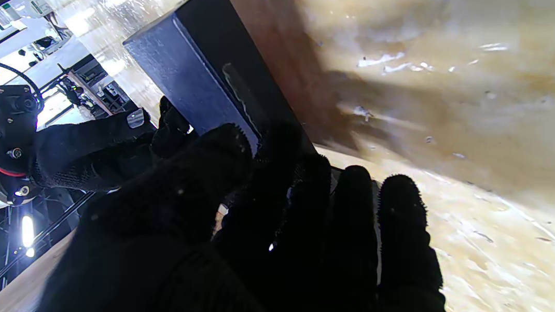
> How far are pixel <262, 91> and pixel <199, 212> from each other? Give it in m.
0.081
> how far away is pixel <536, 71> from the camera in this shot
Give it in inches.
3.6
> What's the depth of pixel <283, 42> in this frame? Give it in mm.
162
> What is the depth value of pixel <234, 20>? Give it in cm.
12.5
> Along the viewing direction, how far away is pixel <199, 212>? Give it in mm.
73
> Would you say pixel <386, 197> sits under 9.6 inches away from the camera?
Yes.
